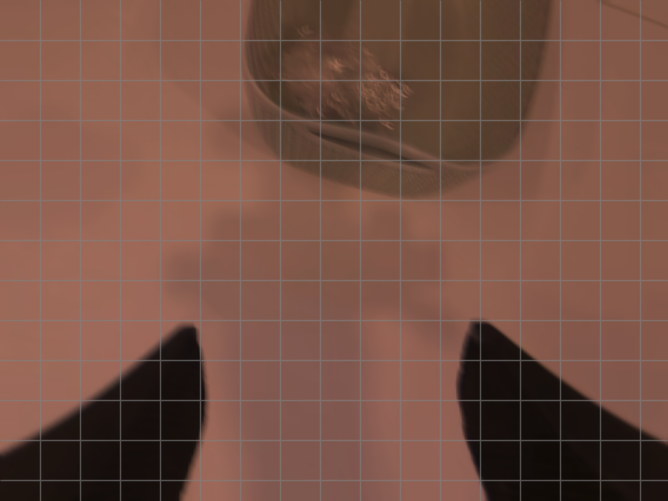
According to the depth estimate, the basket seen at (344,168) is 287 mm from the camera.
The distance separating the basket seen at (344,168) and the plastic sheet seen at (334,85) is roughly 66 mm.
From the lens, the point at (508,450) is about 94 mm away.
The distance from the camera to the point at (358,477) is 290 mm.
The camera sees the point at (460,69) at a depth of 361 mm.
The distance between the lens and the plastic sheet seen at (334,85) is 321 mm.
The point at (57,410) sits 273 mm from the camera.
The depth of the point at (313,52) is 315 mm.
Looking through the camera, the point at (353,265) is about 321 mm away.
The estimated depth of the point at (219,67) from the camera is 341 mm.
